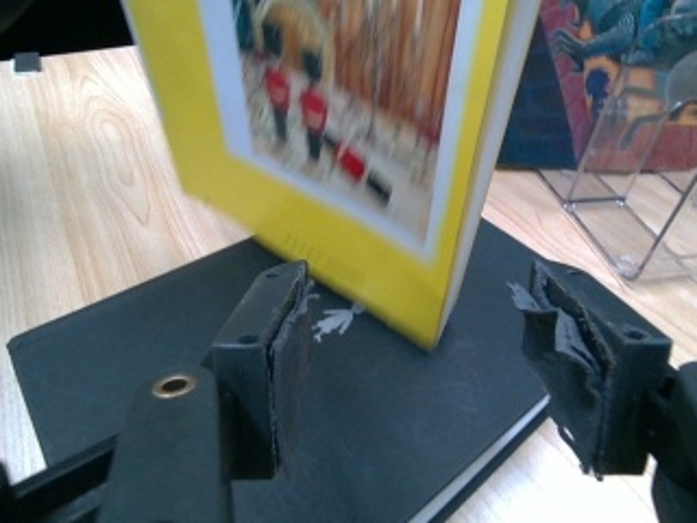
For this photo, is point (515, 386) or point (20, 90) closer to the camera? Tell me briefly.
Comparing point (515, 386) and point (20, 90), the smaller distance from the camera belongs to point (515, 386).
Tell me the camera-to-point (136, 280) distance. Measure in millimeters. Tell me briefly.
Looking through the camera, point (136, 280) is about 263mm away.
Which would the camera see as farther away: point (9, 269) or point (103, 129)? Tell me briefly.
Ranking point (9, 269) and point (103, 129) by depth, the farther comes out as point (103, 129).
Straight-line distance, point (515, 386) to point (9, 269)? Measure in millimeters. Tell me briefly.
The distance of point (515, 386) from point (9, 269) is about 268mm.
